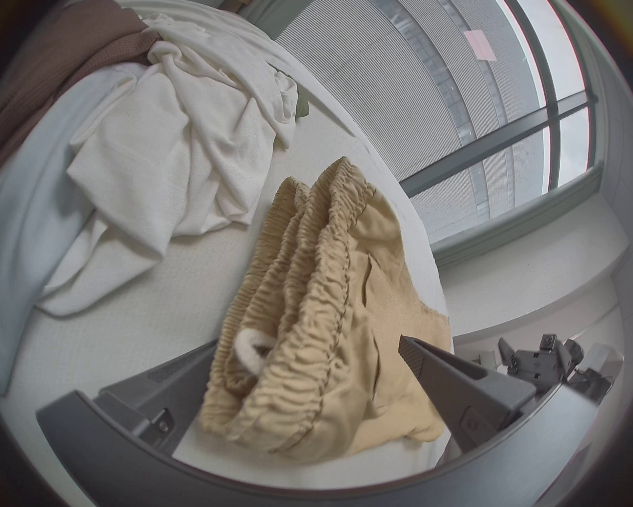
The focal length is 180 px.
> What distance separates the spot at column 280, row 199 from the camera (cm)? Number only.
11.7
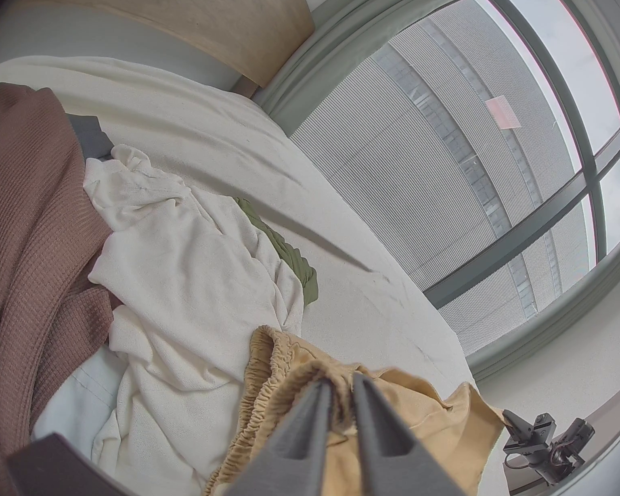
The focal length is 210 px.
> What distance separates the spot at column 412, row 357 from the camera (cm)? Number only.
41.4
